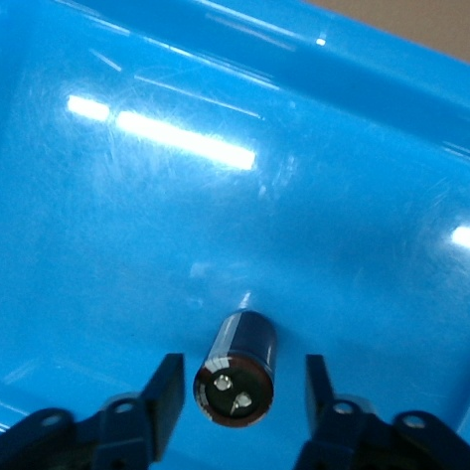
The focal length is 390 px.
Q: How much jaw opening does the capacitor near (235, 369) require in centimeters?
A: 2.6 cm.
